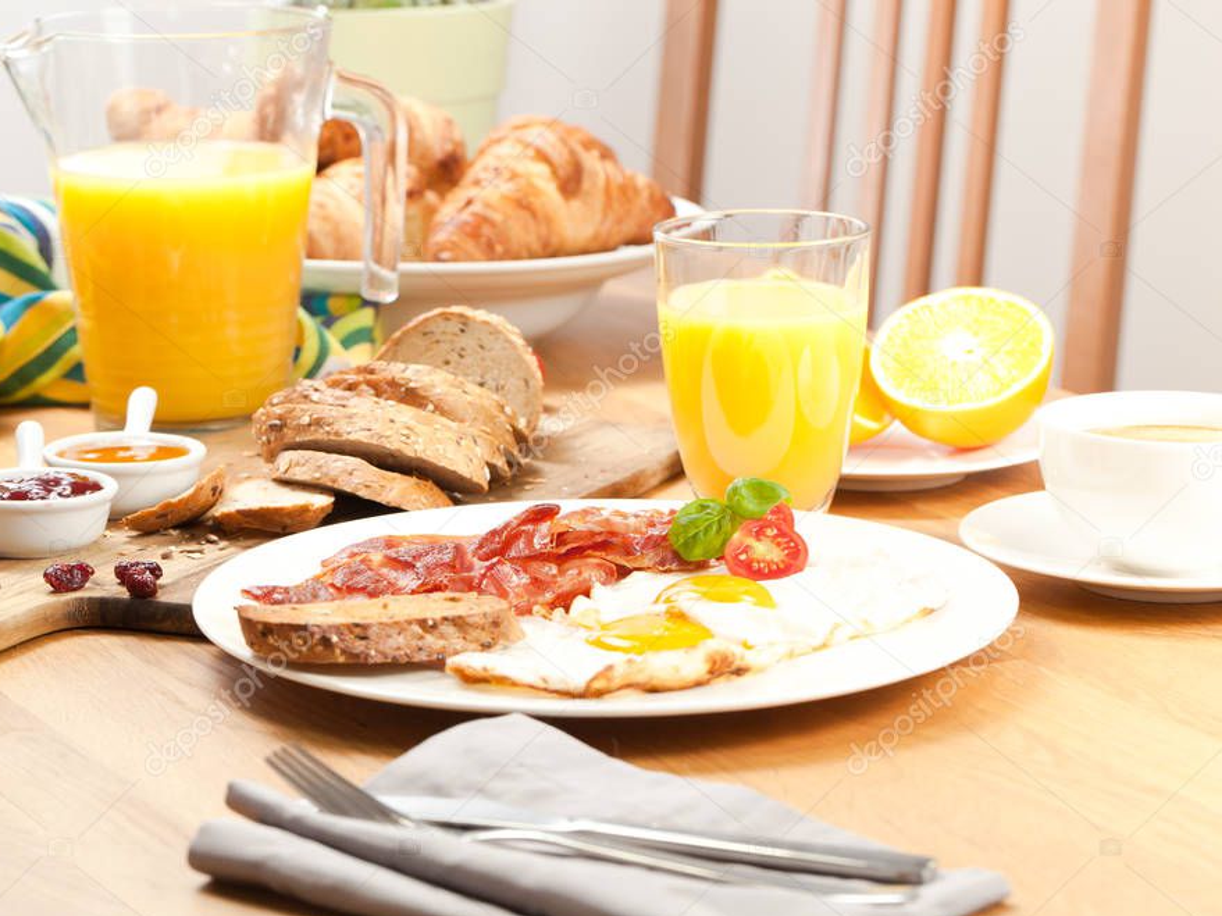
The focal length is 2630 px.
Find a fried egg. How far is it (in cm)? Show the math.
Location: (704, 627)
Endpoints: (446, 670), (941, 588)
Span in the image = sqrt((941 - 446)^2 + (670 - 588)^2) = 502 px
Real span ≈ 16.9 cm
Distance = focal length * real span / span in the image = 2630 * 16.9 / 502 = 88.5 cm
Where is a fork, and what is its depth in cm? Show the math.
Location: (383, 813)
Endpoints: (270, 762), (907, 898)
Span in the image = sqrt((907 - 270)^2 + (898 - 762)^2) = 651 px
Real span ≈ 18.9 cm
Distance = focal length * real span / span in the image = 2630 * 18.9 / 651 = 76.4 cm
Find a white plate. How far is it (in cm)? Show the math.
Location: (740, 694)
Endpoints: (193, 609), (1008, 626)
Span in the image = sqrt((1008 - 193)^2 + (626 - 609)^2) = 815 px
Real span ≈ 27.5 cm
Distance = focal length * real span / span in the image = 2630 * 27.5 / 815 = 88.7 cm
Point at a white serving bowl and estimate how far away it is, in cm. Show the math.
Location: (494, 282)
Endpoints: (306, 289), (702, 211)
Span in the image = sqrt((702 - 306)^2 + (289 - 211)^2) = 404 px
Real span ≈ 20.4 cm
Distance = focal length * real span / span in the image = 2630 * 20.4 / 404 = 132.8 cm
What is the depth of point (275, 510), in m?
1.041
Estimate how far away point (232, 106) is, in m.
1.187
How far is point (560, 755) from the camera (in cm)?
79.4
